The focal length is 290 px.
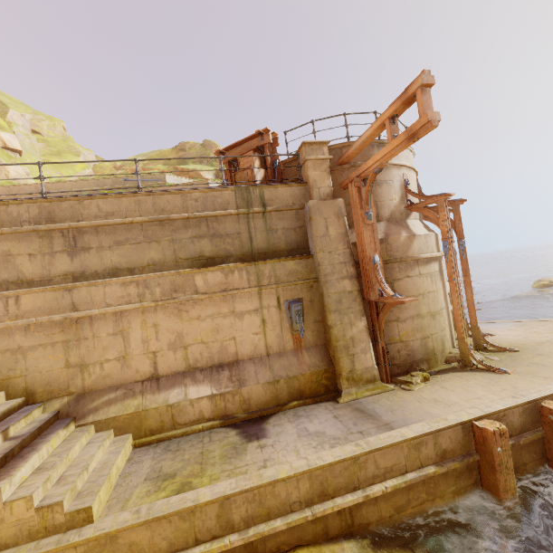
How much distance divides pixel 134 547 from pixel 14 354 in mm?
4846

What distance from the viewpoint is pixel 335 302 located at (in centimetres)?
772

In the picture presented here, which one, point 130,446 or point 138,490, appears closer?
point 138,490

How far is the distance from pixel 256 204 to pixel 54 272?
17.0 ft

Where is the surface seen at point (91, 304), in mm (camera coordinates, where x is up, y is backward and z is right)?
(-648, -6872, -4324)

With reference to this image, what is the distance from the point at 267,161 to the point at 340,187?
8.28ft

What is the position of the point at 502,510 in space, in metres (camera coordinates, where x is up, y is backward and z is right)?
(-4.24, -5.26, 4.12)

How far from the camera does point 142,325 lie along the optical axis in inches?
279

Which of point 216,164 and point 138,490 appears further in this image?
point 216,164

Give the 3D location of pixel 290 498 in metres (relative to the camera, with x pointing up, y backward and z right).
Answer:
(-3.69, -4.87, 0.23)

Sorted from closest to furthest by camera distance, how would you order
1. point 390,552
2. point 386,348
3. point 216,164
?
point 390,552 < point 386,348 < point 216,164

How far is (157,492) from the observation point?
4.91 metres

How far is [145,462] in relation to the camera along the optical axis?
5.85 metres

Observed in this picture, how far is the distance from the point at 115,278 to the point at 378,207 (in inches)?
295

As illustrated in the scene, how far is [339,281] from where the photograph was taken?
309 inches

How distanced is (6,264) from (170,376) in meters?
4.51

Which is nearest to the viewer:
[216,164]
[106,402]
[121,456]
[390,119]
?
[121,456]

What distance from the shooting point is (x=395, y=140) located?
19.9 ft

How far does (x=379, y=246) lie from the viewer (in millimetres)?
7742

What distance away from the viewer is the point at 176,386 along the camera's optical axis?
7.02 metres

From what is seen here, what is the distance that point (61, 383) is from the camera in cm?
667

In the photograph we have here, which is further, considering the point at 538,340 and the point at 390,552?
the point at 538,340

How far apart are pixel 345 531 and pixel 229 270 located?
578cm
